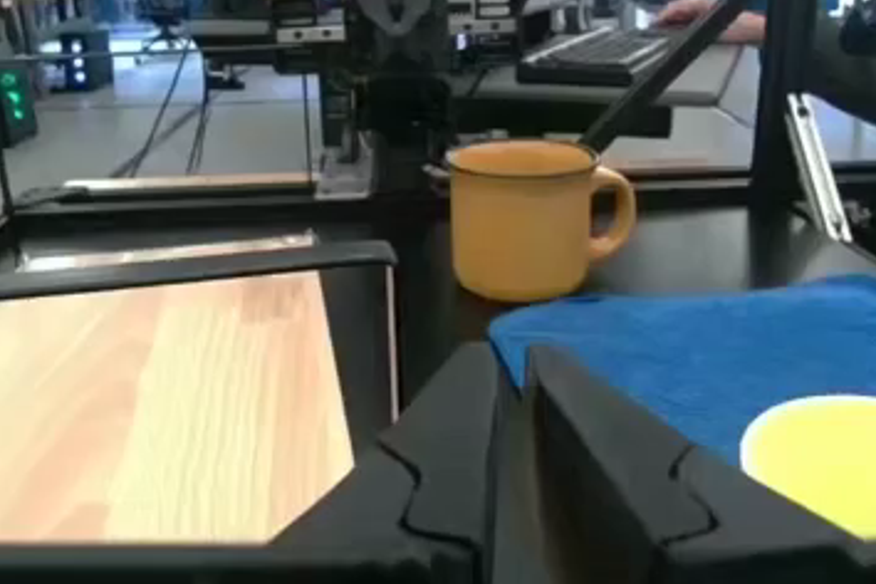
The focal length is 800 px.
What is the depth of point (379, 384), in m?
0.45
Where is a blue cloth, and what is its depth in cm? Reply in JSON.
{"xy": [708, 357], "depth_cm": 47.1}
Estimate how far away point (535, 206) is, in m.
0.53
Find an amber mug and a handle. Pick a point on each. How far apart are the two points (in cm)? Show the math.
Amber mug: at (525, 184), depth ≈ 52.6 cm
Handle: at (609, 179), depth ≈ 56.9 cm
Gap across the image ≈ 6.5 cm
Depth gap = 56.9 − 52.6 = 4.3 cm
Distance = √(gap across the image² + depth gap²) = √(6.5² + 4.3²) = 7.8 cm
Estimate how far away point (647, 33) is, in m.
1.17
